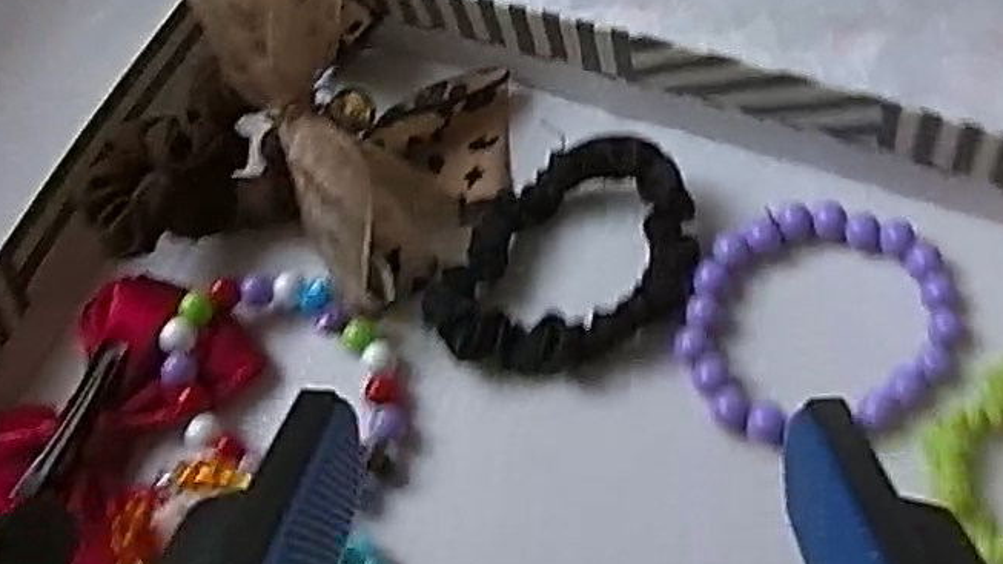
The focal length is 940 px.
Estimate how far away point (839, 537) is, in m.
0.10
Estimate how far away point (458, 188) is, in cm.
26.3
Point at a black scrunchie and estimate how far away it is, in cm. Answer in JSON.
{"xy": [472, 331], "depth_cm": 22.8}
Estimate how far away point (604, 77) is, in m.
0.26
